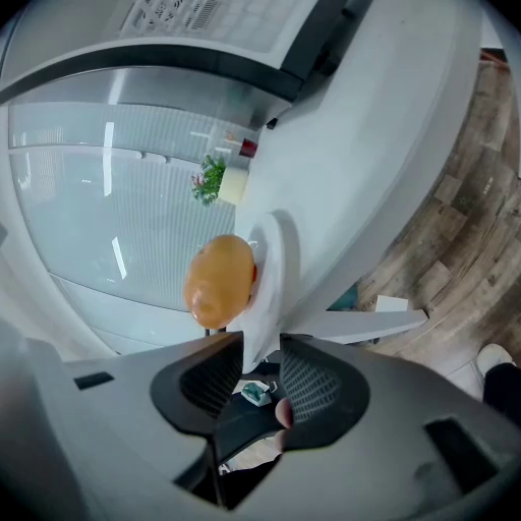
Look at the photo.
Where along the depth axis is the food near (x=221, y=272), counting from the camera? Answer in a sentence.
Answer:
The food near (x=221, y=272) appears at a camera distance of 121 millimetres.
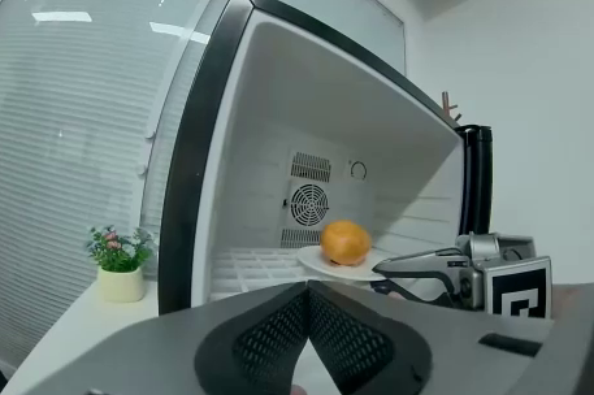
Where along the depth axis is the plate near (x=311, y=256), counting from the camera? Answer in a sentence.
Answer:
The plate near (x=311, y=256) appears at a camera distance of 259 millimetres.
